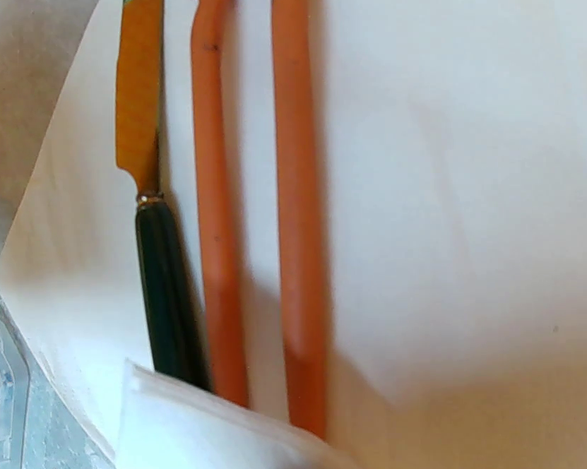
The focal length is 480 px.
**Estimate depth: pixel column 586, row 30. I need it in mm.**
about 61 millimetres

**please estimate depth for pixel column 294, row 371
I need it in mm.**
about 94 millimetres

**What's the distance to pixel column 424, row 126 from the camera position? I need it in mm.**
about 80 millimetres

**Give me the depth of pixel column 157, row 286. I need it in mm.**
about 111 millimetres

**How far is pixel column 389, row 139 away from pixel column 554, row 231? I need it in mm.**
about 33 millimetres

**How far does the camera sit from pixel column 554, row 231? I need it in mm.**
about 68 millimetres

